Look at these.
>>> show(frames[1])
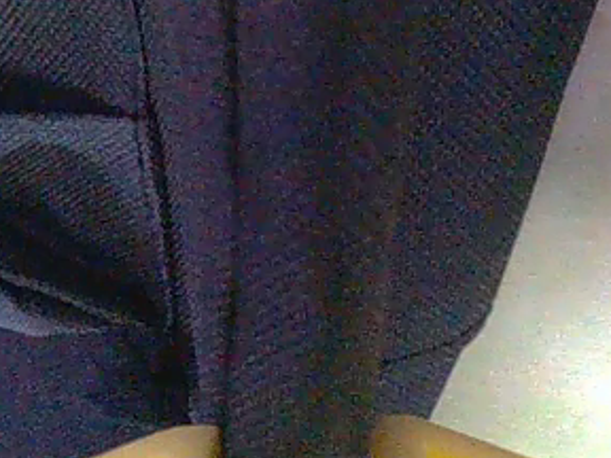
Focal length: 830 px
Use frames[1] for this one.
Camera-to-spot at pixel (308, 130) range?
About 0.082 m.

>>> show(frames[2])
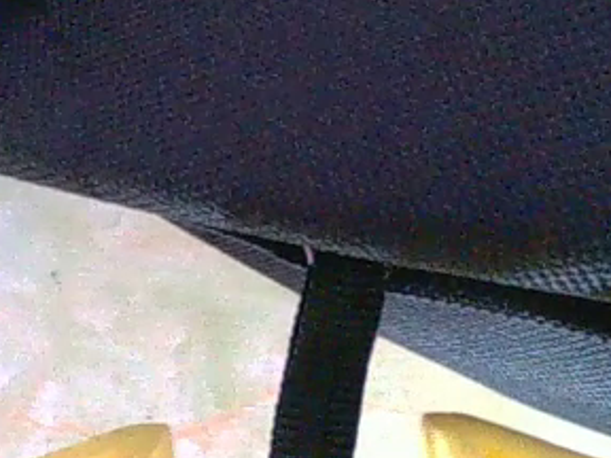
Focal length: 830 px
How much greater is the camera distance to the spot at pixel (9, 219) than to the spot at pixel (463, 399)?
About 0.036 m.

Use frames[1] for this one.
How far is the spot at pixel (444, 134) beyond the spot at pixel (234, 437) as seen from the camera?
About 0.023 m.

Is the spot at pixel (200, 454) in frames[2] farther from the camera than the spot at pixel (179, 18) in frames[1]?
Yep.

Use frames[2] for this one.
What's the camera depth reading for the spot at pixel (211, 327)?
About 0.201 m.

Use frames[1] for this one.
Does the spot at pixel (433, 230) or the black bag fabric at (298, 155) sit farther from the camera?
The spot at pixel (433, 230).

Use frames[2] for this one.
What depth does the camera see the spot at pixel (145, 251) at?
About 0.206 m.

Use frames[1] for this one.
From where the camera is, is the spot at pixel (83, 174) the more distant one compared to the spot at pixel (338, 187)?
Yep.

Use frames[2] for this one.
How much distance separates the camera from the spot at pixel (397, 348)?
About 0.186 m.

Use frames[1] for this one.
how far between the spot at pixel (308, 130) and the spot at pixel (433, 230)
About 0.040 m.

